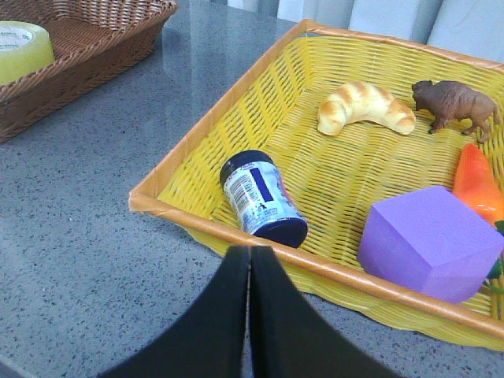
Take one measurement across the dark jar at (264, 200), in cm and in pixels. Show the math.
Actual size ≈ 4.0 cm
Edges: (237, 216), (285, 190)
Apparent size = √((285 - 237)² + (216 - 190)²) = 55 px
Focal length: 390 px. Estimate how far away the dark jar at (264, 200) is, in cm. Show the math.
Depth = focal length · actual size / apparent size = 390 · 4.0 / 55 = 28.4 cm
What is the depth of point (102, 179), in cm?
35.8
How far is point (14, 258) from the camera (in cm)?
28.9
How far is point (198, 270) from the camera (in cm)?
29.3
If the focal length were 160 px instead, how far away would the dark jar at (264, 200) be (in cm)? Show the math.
Depth = focal length · actual size / apparent size = 160 · 4.0 / 55 = 11.6 cm
